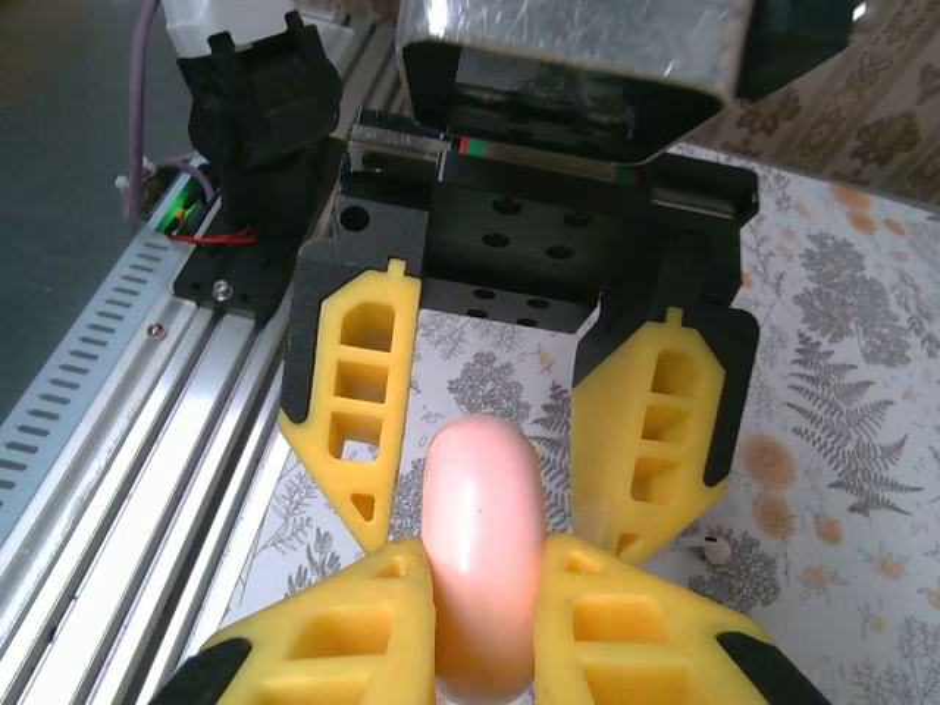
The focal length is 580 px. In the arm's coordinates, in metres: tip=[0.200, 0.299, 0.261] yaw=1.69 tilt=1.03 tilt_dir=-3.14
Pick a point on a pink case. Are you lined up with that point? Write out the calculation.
Pink case: pixel (478, 492)
Spot straight below the gripper: (481, 570)
Offset right in the image ≈ -0.003 m
Offset up in the image ≈ 0.009 m
Image right, in the arm's axes = (cos(yaw), sin(yaw)) = (cos(1.69), sin(1.69)) = (-0.119, 0.993)
Image up, in the arm's axes = (-sin(yaw), cos(yaw)) = (-0.993, -0.119)
Move = offset right × image right + offset up × image up = -0.003 × (-0.119, 0.993) + 0.009 × (-0.993, -0.119) = (-0.009, -0.004) m
Goal = tip + move = (0.200, 0.299) + (-0.009, -0.004) = (0.191, 0.295) m
Length of the move = √((-0.009)² + (-0.004)²) = 0.010 m
Lined up (within 0.02 m)? 0.010 < 0.02, so yes
